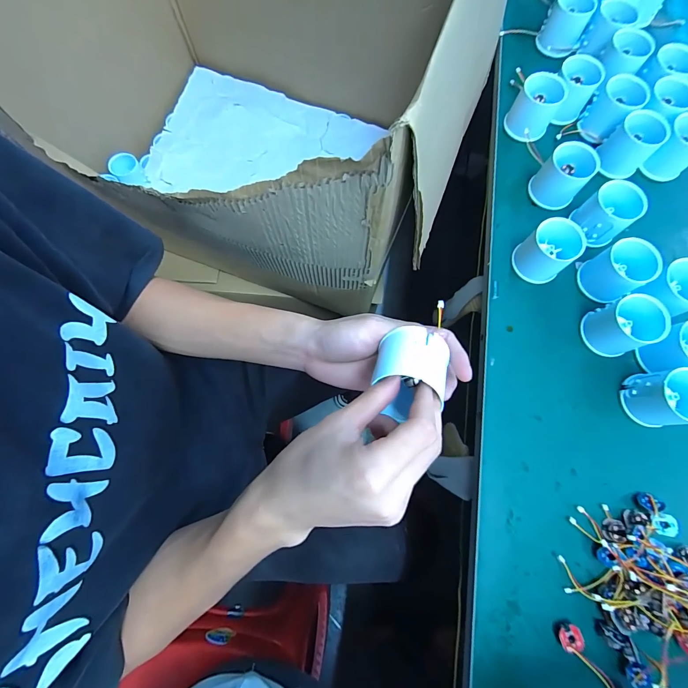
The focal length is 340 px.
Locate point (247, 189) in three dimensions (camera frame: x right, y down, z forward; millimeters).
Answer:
(-101, -161, 352)

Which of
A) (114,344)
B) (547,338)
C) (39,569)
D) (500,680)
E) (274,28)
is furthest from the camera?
(274,28)

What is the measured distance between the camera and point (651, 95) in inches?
15.75

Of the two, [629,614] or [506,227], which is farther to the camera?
[506,227]

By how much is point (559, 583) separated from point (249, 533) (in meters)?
0.297

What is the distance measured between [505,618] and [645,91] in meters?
0.603

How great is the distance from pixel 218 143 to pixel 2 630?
0.785m

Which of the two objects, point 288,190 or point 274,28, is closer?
point 288,190

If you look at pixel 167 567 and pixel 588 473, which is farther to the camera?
pixel 588 473

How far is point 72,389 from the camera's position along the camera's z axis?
0.735 feet

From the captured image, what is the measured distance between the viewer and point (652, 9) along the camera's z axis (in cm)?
47.1

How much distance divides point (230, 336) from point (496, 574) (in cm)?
34.1

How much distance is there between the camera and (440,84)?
298 mm

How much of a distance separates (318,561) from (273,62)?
90.8cm

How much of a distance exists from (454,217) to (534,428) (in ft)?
2.402

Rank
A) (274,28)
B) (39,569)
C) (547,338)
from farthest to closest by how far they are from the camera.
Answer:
(274,28)
(547,338)
(39,569)

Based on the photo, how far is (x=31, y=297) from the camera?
0.672ft

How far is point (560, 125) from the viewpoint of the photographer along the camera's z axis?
1.471ft

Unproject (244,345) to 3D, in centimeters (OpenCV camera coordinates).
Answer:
(-9.6, 0.2, 32.2)

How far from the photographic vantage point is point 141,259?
33.2cm

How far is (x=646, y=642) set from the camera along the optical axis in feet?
0.952

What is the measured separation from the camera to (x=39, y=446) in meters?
0.204

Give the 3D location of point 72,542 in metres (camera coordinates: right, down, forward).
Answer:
(-0.179, 0.130, 0.221)
